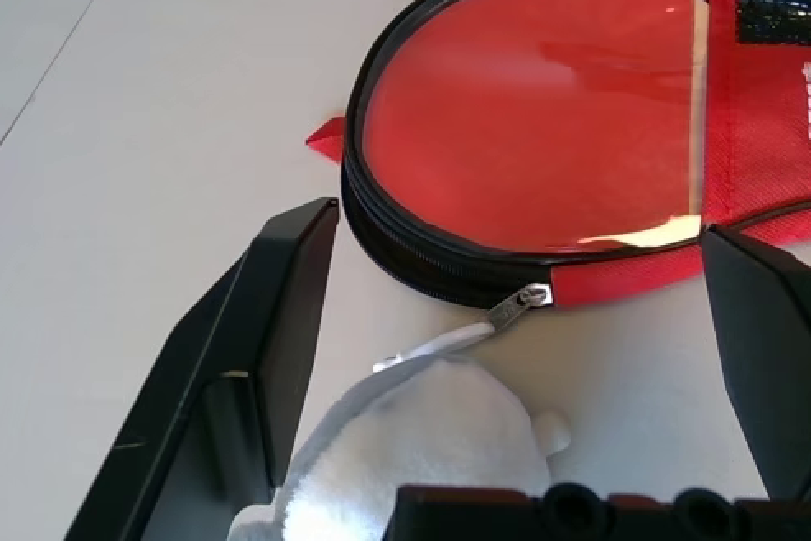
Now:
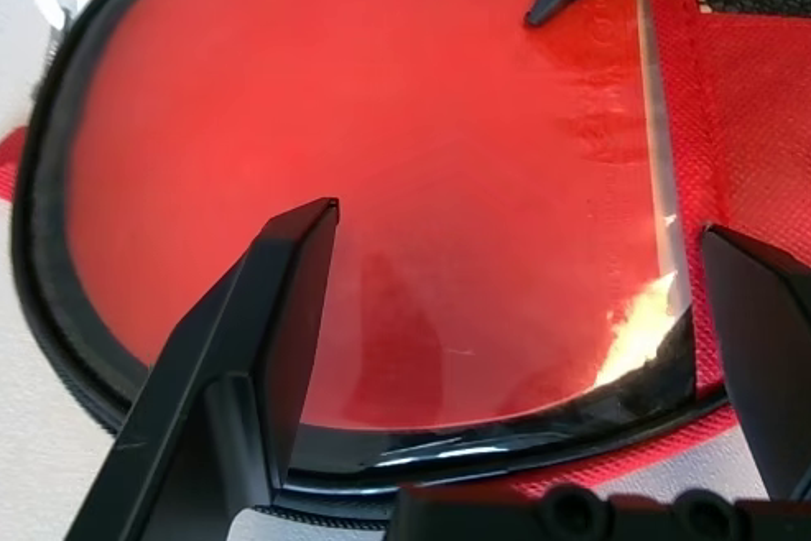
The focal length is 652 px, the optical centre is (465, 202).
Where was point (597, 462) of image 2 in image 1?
[650, 287]
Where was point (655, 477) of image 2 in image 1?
[688, 305]
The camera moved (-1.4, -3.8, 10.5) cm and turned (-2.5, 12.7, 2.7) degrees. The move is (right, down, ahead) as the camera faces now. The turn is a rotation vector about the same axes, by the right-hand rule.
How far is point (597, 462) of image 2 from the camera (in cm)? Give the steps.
Same point in image 1: (650, 287)
Lens distortion: small
Corrected for the turn = (650, 287) rotated by (2.5, -12.7, -2.7) degrees = (503, 250)
Disparity in y = 250 - 462 = -212 px
Pixels from centre = 250 - 202 = 48 px
Depth = (focal length * move down - pixels from centre * move ahead) / disparity = (652 * (-3.8) - 48 * 10.5) / (-212) = (-2477.6 - 504) / (-212) = -2981.6 / (-212) = 14.1 cm
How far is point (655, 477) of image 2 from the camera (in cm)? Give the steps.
Same point in image 1: (688, 305)
Lens distortion: small
Corrected for the turn = (688, 305) rotated by (2.5, -12.7, -2.7) degrees = (539, 265)
Disparity in y = 265 - 477 = -212 px
Pixels from centre = 265 - 202 = 63 px
Depth = (focal length * move down - pixels from centre * move ahead) / disparity = (652 * (-3.8) - 63 * 10.5) / (-212) = (-2477.6 - 661.5) / (-212) = -3139.1 / (-212) = 14.8 cm
